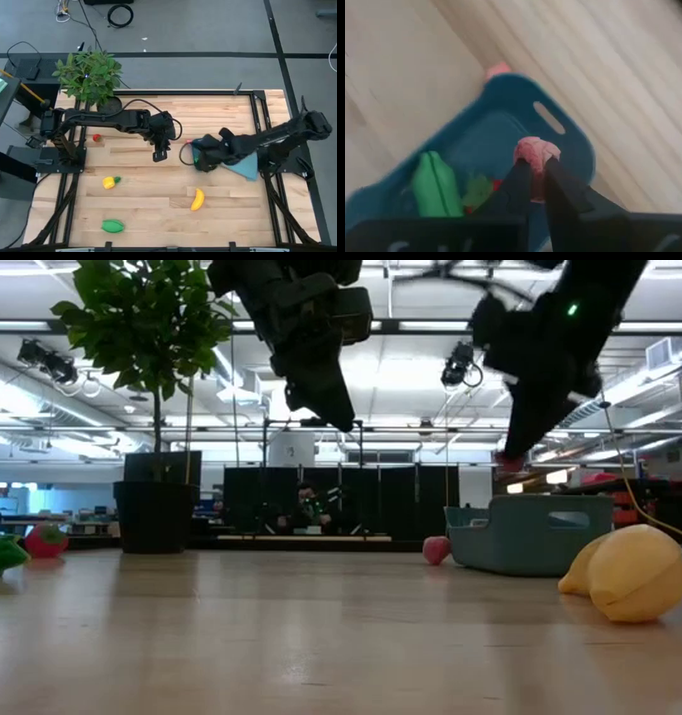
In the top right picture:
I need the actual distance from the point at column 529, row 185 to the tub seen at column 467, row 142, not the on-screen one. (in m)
0.133 m
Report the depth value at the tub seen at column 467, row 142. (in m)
0.203 m
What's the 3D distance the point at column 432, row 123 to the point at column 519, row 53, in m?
0.111 m
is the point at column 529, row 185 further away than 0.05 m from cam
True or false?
True
